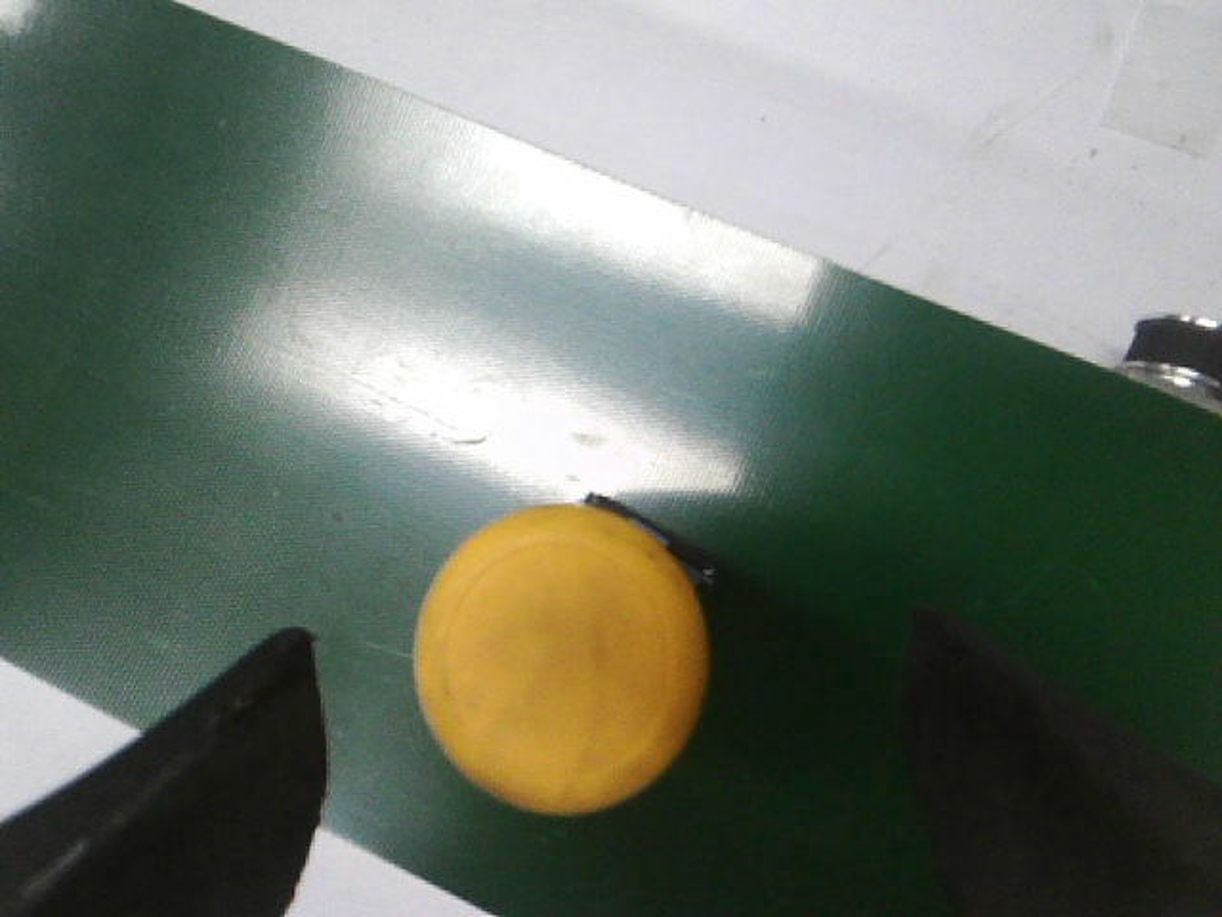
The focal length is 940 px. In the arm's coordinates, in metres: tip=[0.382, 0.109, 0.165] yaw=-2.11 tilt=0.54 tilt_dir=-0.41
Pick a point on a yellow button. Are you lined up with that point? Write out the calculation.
Yellow button: at (562, 644)
Spot straight below the gripper: (630, 692)
Offset right in the picture ≈ -0.009 m
Offset up in the picture ≈ 0.007 m
Picture right, in the arm's axes = (cos(yaw), sin(yaw)) = (cos(-2.11), sin(-2.11)) = (-0.513, -0.858)
Picture up, in the arm's axes = (-sin(yaw), cos(yaw)) = (0.858, -0.513)
Move = offset right × picture right + offset up × picture up = -0.009 × (-0.513, -0.858) + 0.007 × (0.858, -0.513) = (0.011, 0.004) m
New position = tip + move = (0.382, 0.109) + (0.011, 0.004) = (0.393, 0.113) m
Length of the move = √(0.011² + 0.004²) = 0.012 m
Lined up (within 0.02 m)? 0.012 < 0.02, so yes
